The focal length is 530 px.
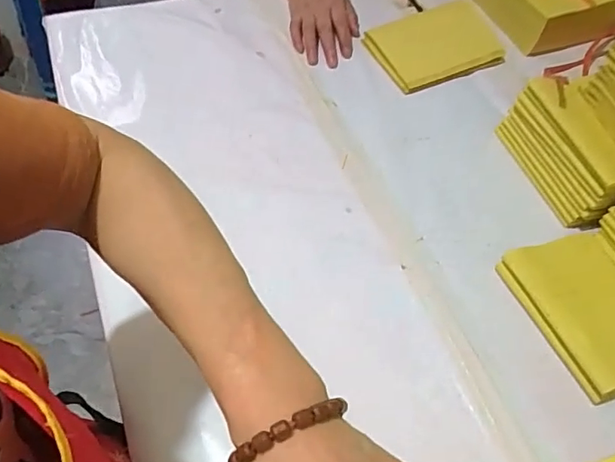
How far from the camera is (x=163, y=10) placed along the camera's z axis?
0.830m

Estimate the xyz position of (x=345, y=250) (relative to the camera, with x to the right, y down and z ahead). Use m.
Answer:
(0.041, 0.022, 0.577)

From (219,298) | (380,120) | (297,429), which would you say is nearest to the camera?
(297,429)

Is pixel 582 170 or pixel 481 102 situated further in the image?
pixel 481 102

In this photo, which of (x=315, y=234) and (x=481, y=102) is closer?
(x=315, y=234)

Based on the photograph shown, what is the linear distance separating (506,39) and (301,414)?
723 mm

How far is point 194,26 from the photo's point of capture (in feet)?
2.602

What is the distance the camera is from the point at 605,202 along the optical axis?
22.36 inches

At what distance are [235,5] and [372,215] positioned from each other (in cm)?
44.3

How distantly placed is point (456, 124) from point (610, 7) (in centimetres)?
28.5

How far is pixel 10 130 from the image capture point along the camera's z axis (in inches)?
9.81

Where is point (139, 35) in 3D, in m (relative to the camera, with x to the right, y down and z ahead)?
(-0.247, -0.285, 0.781)

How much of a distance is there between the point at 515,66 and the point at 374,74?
0.210 m

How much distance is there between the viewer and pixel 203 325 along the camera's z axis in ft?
0.855

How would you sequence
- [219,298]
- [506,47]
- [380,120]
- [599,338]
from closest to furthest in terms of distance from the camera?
1. [219,298]
2. [599,338]
3. [380,120]
4. [506,47]

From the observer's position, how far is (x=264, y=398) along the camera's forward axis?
23.7 centimetres

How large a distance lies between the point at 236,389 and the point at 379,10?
78.1 cm

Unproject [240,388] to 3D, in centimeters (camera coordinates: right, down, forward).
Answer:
(-3.1, 7.3, 24.2)

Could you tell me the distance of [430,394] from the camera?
1.592 feet

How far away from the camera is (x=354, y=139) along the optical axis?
0.685m

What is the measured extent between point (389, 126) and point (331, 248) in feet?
0.680

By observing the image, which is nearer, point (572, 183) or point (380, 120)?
point (572, 183)

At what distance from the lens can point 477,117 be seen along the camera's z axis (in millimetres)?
740
